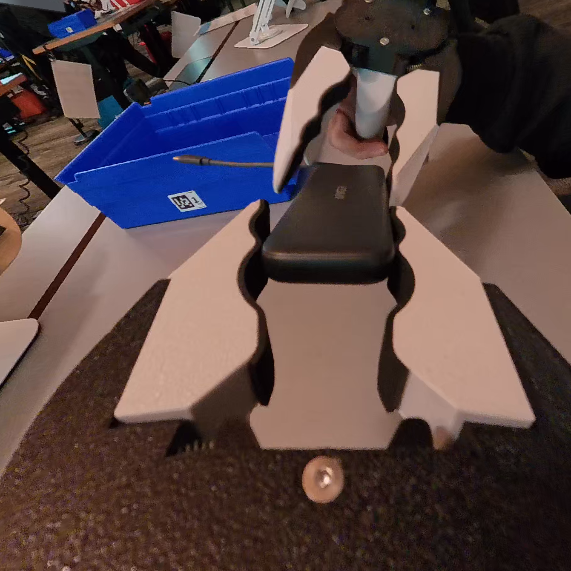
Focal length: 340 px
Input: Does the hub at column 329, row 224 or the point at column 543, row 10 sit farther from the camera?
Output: The point at column 543, row 10
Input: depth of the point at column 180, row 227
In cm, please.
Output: 47.4 cm
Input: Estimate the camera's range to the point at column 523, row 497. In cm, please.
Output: 4.9 cm
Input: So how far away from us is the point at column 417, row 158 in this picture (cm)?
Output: 17.5 cm
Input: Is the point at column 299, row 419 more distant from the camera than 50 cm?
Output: Nope
